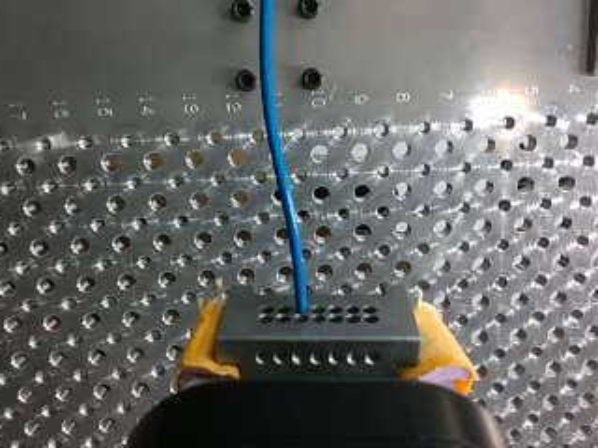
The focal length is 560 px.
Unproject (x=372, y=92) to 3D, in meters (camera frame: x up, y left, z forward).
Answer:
(0.062, -0.035, 0.266)

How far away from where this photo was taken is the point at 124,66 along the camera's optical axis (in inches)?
10.35

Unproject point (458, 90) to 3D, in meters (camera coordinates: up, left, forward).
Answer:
(0.063, -0.075, 0.266)

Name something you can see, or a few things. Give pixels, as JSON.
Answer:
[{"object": "blue cable", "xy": [281, 168]}, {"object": "dark grey connector", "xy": [318, 331]}]

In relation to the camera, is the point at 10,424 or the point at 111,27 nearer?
the point at 111,27

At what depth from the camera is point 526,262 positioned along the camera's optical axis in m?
0.288

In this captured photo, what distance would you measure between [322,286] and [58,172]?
0.140m

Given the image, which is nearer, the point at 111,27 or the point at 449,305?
the point at 111,27

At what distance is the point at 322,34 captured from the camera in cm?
26.0

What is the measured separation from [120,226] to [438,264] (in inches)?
6.34

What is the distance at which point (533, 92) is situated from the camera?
26.6cm

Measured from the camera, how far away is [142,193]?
0.907 feet

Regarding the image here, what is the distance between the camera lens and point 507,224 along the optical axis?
0.281m

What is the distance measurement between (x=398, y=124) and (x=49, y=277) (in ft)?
0.621

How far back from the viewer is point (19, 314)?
0.951 feet

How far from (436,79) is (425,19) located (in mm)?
27

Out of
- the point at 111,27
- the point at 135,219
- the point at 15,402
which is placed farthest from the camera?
the point at 15,402

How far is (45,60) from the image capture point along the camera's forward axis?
0.262 metres
